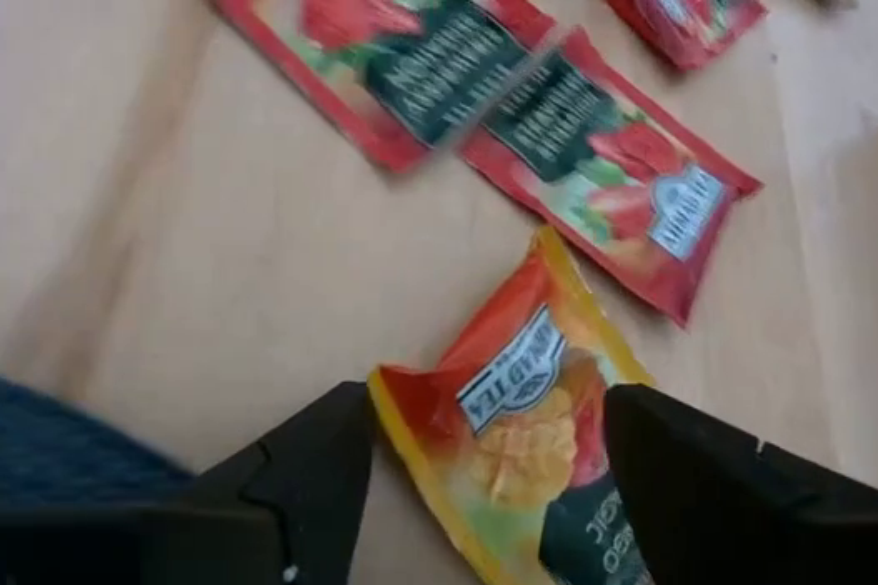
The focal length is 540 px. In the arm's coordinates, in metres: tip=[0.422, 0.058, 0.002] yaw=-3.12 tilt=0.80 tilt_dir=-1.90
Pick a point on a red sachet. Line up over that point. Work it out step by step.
Red sachet: pixel (578, 147)
Spot straight below the gripper: (485, 395)
Offset right in the picture ≈ 0.033 m
Offset up in the picture ≈ 0.071 m
Picture right, in the arm's axes = (cos(yaw), sin(yaw)) = (cos(-3.12), sin(-3.12)) = (-1.000, -0.022)
Picture up, in the arm's axes = (-sin(yaw), cos(yaw)) = (0.022, -1.000)
Move = offset right × picture right + offset up × picture up = 0.033 × (-1.000, -0.022) + 0.071 × (0.022, -1.000) = (-0.031, -0.072) m
New position = tip + move = (0.422, 0.058) + (-0.031, -0.072) = (0.391, -0.014) m
Distance to move = √((-0.031)² + (-0.072)²) = 0.078 m
Lined up before moving (within 0.02 m)? 0.078 ≥ 0.02, so no
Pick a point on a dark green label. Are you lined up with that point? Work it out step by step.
Dark green label: pixel (557, 109)
Spot straight below the gripper: (485, 395)
Offset right in the picture ≈ 0.026 m
Offset up in the picture ≈ 0.082 m
Picture right, in the arm's axes = (cos(yaw), sin(yaw)) = (cos(-3.12), sin(-3.12)) = (-1.000, -0.022)
Picture up, in the arm's axes = (-sin(yaw), cos(yaw)) = (0.022, -1.000)
Move = offset right × picture right + offset up × picture up = 0.026 × (-1.000, -0.022) + 0.082 × (0.022, -1.000) = (-0.024, -0.083) m
New position = tip + move = (0.422, 0.058) + (-0.024, -0.083) = (0.398, -0.025) m
Distance to move = √((-0.024)² + (-0.083)²) = 0.086 m
Lined up (within 0.02 m)? 0.086 ≥ 0.02, so no
